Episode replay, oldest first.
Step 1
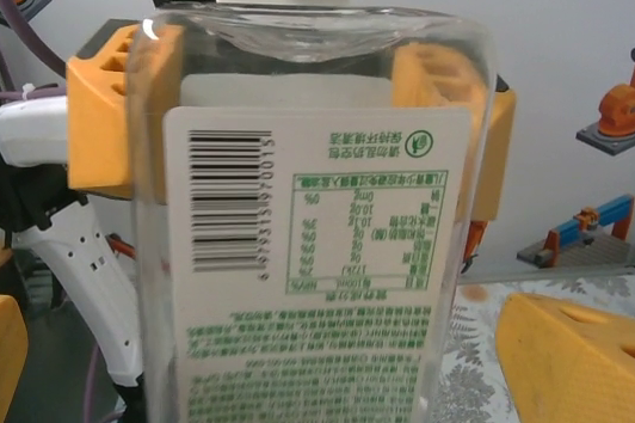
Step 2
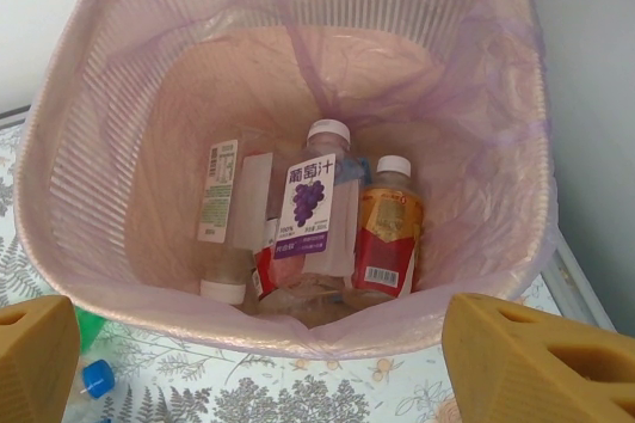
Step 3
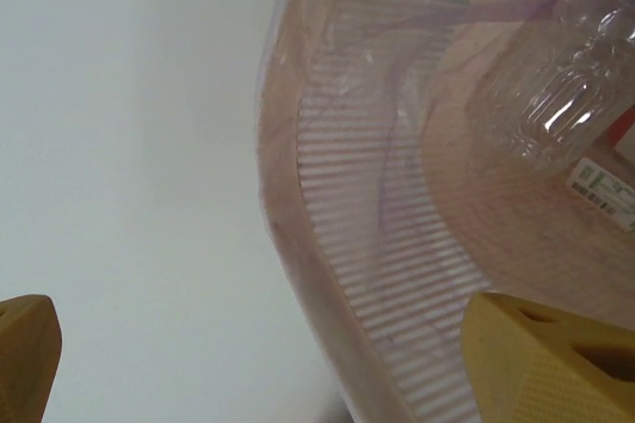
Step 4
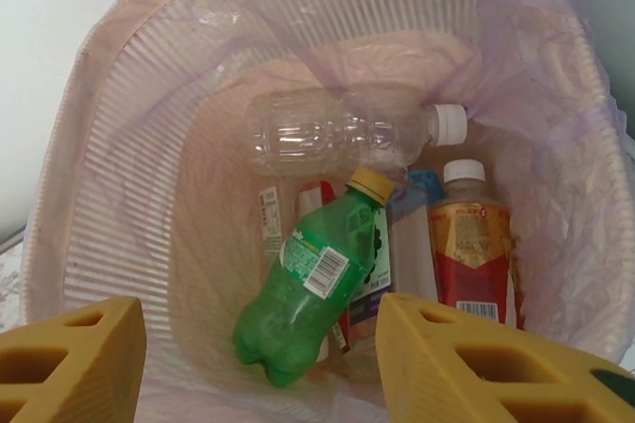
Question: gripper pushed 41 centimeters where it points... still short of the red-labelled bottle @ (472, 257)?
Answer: no

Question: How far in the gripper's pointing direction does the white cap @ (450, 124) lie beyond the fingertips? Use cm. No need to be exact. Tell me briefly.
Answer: Around 25 centimeters to go.

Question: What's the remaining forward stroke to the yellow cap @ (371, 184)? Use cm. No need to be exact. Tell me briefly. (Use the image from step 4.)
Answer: About 22 centimeters.

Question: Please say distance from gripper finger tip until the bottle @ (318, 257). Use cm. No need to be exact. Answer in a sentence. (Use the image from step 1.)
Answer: It measures 2 centimeters.

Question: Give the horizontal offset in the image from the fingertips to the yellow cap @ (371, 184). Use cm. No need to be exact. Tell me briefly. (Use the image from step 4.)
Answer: 8 centimeters right.

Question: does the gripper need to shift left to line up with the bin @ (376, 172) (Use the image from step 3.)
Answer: no

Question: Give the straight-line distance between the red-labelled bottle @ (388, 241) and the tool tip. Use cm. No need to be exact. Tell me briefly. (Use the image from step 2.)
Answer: 30 centimeters away.

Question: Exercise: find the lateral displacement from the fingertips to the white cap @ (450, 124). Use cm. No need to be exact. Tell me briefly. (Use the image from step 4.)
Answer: 14 centimeters right.

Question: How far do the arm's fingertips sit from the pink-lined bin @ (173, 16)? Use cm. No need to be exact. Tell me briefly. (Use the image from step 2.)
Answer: Approximately 29 centimeters.

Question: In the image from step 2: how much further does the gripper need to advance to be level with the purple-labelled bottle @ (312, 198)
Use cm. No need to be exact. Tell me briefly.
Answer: The purple-labelled bottle @ (312, 198): 27 centimeters.

